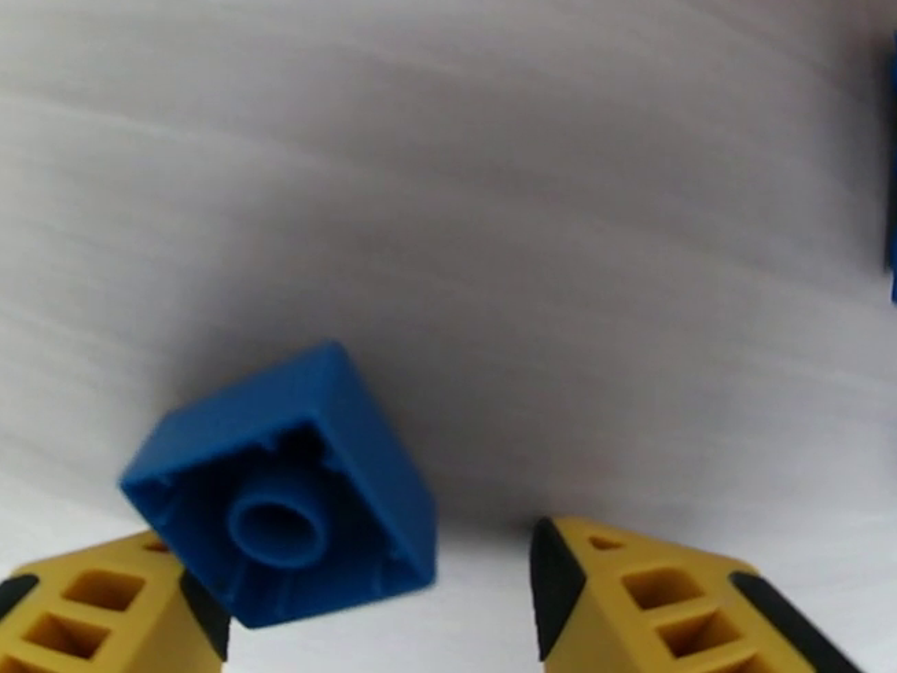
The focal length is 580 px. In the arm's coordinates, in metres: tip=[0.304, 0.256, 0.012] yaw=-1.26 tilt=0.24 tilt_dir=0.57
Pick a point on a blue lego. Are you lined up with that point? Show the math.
Blue lego: pixel (279, 485)
Where the gripper would land: (406, 544)
Error right in the image ≈ -0.015 m
Error up in the image ≈ 0.027 m
Image right, in the arm's axes = (cos(yaw), sin(yaw)) = (cos(-1.26), sin(-1.26)) = (0.306, -0.952)
Image up, in the arm's axes = (-sin(yaw), cos(yaw)) = (0.952, 0.306)
Move = error right * image right + error up * image up = -0.015 * (0.306, -0.952) + 0.027 * (0.952, 0.306) = (0.021, 0.023) m
Goal = tip + move = (0.304, 0.256) + (0.021, 0.023) = (0.325, 0.279) m
Distance to move = sqrt(0.021^2 + 0.023^2) = 0.031 m
Lined up (within 0.02 m)? 0.031 >= 0.02, so no
